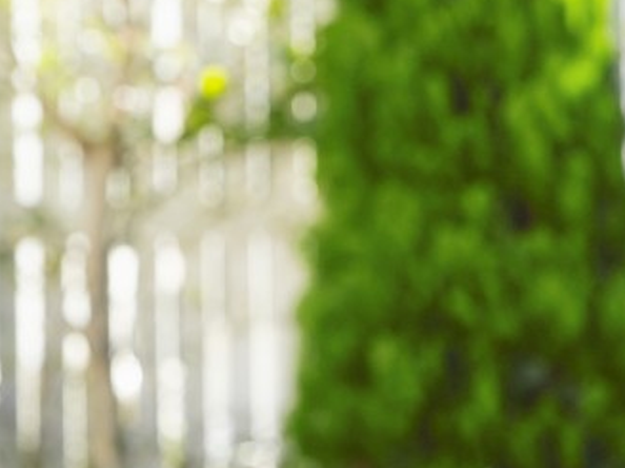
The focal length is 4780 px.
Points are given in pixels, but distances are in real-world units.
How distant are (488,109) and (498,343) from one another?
0.74 meters

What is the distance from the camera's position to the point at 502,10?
14008mm

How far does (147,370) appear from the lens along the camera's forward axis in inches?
621

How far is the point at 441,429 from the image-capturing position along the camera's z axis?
13.9 meters

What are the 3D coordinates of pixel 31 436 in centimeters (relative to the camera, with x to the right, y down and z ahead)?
(-93, 67, 1580)

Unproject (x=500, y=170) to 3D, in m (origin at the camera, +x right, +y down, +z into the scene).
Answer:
(0.55, -0.19, 14.05)

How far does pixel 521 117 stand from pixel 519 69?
212mm

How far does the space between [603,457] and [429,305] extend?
0.68m

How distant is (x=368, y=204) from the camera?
46.5 feet

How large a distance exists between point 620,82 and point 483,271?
104 centimetres

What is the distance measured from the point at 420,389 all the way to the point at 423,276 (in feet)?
1.09

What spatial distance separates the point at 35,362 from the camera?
15870mm

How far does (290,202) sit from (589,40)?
6.23 feet

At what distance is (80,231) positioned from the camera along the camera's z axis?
1566 centimetres

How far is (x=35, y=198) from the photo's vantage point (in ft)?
51.8

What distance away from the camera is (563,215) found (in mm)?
13942

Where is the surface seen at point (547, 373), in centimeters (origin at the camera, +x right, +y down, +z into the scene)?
(68, 41, 1389)

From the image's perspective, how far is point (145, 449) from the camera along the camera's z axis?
15.6 metres
